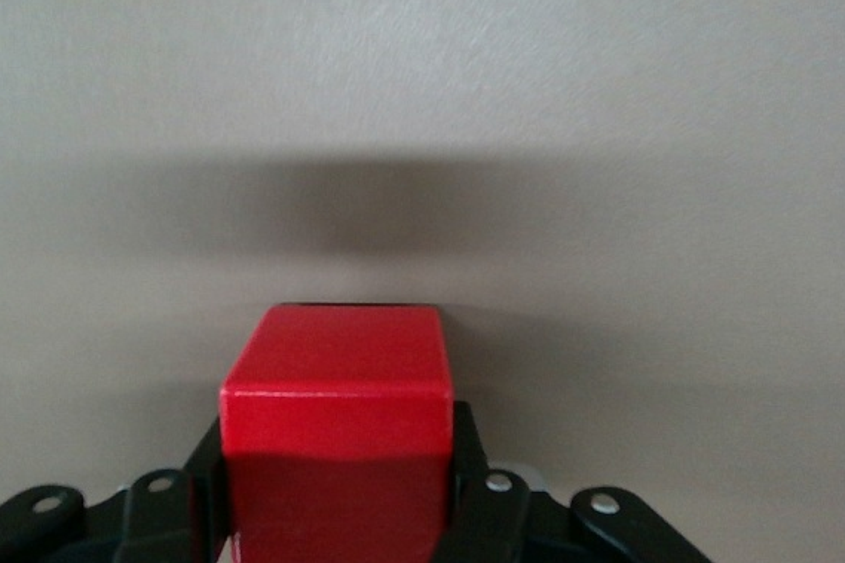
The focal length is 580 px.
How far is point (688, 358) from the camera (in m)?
0.171
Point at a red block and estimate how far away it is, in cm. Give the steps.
Position in the image: (336, 400)
Opposite edges: (223, 435), (452, 435)
Apparent size = 452 - 223 = 229 px
True size ≈ 4.8 cm
Distance from the camera = focal length * true size / apparent size = 580 * 4.8 / 229 = 12.2 cm
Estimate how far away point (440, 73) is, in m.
0.158
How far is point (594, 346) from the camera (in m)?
0.171
